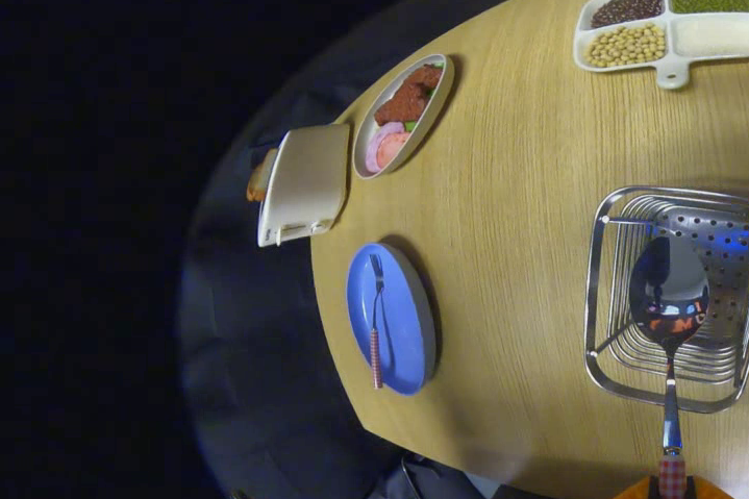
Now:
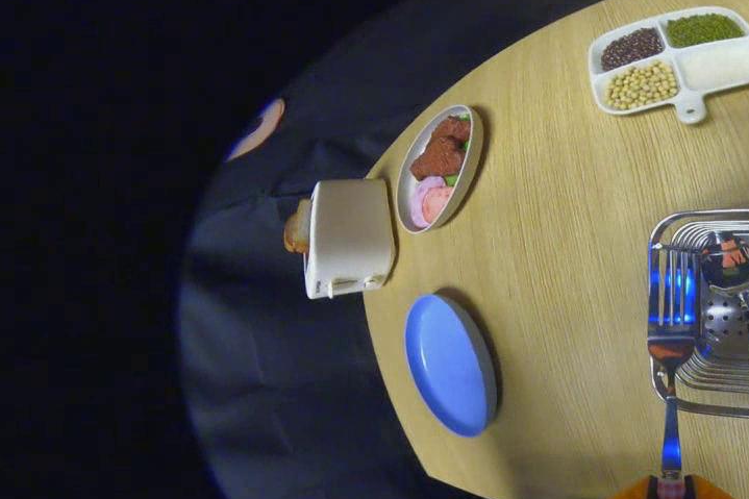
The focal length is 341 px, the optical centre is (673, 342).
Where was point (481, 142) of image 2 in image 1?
[449, 88]
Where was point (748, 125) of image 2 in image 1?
[730, 98]
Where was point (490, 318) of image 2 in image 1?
[431, 268]
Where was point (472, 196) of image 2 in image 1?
[428, 142]
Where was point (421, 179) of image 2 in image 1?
[382, 125]
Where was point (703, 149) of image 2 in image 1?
[676, 116]
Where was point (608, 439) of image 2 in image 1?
[539, 403]
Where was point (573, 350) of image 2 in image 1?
[509, 311]
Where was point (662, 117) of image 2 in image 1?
[640, 78]
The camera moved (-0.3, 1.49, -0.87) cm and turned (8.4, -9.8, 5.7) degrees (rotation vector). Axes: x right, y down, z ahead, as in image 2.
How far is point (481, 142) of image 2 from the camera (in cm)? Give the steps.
Match in image 1: (449, 88)
Lens distortion: too large to triangulate
Estimated depth ≈ 27.7 cm
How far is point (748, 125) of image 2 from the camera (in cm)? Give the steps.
Match in image 1: (730, 98)
Lens distortion: too large to triangulate
Estimated depth ≈ 20.5 cm
